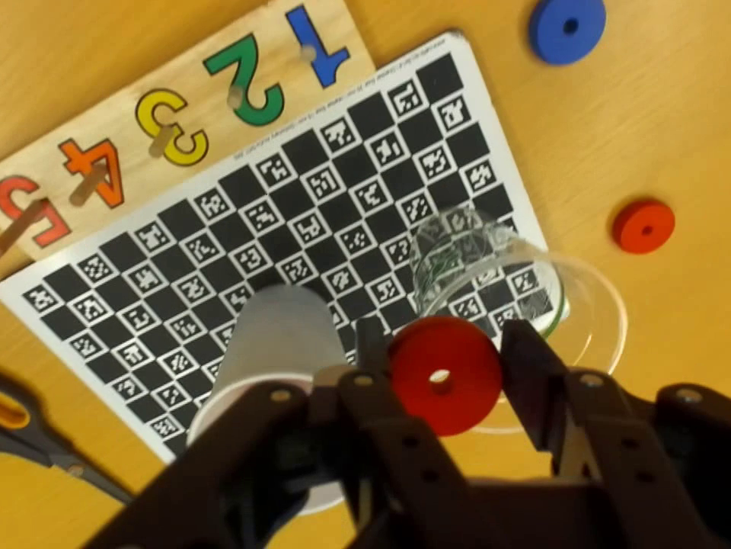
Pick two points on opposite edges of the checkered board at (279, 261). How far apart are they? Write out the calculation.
Actual size: about 29.8 cm
Opposite edges: (77, 375), (504, 136)
Size in pixels = sqrt((504 - 77)^2 + (375 - 136)^2) = 489 px
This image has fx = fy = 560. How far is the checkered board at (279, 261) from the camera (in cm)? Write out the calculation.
Depth = focal length * actual size / size in pixels = 560 * 29.8 / 489 = 34.1 cm
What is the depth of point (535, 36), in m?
0.29
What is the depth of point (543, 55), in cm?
29.0
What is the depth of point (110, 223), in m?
0.31
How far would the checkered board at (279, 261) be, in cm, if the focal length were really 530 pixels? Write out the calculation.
Depth = focal length * actual size / size in pixels = 530 * 29.8 / 489 = 32.3 cm
